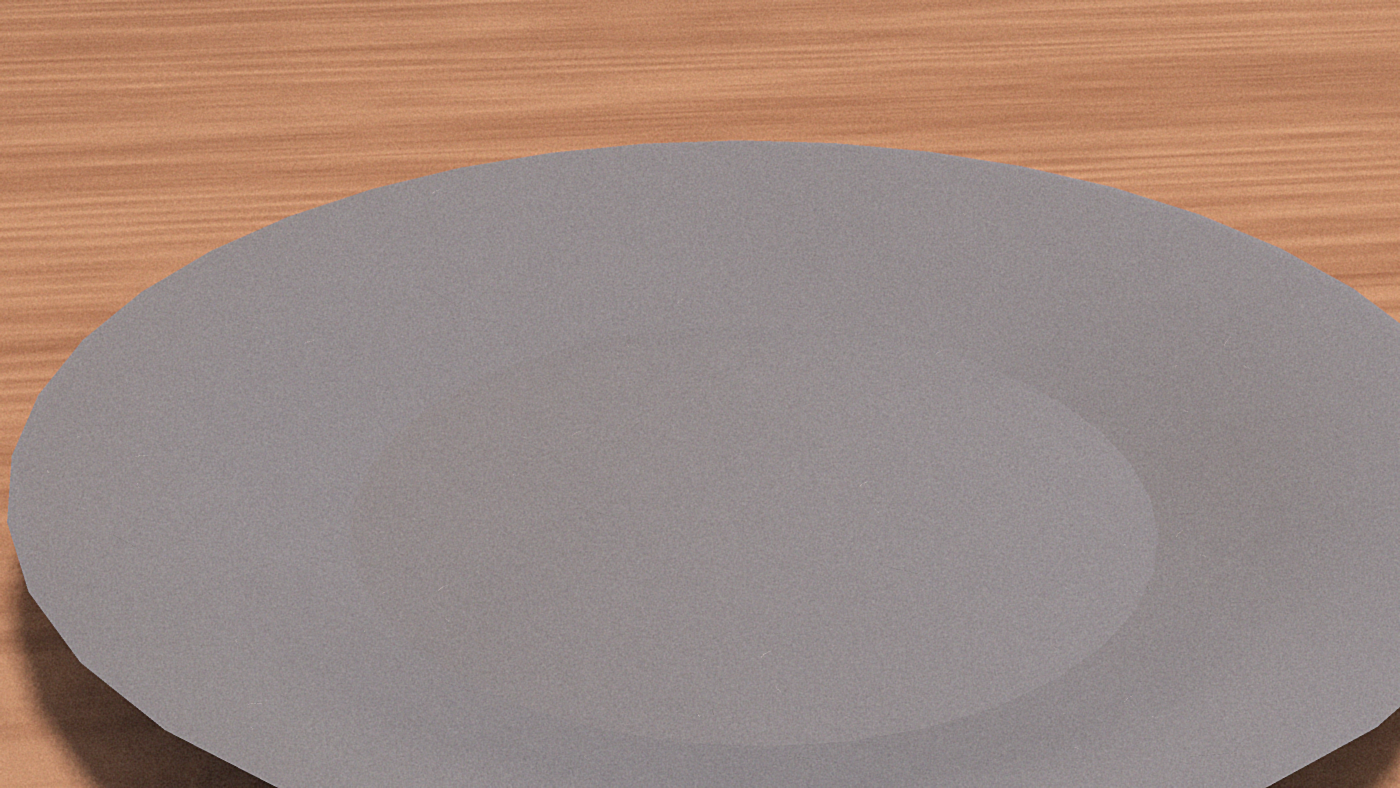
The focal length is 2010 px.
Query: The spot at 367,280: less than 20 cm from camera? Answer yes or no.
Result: no
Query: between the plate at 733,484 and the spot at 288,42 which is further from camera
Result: spot at 288,42
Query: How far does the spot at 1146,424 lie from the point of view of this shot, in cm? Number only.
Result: 33.8
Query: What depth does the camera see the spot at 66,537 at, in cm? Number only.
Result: 27.8
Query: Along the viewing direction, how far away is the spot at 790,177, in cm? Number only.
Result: 40.2
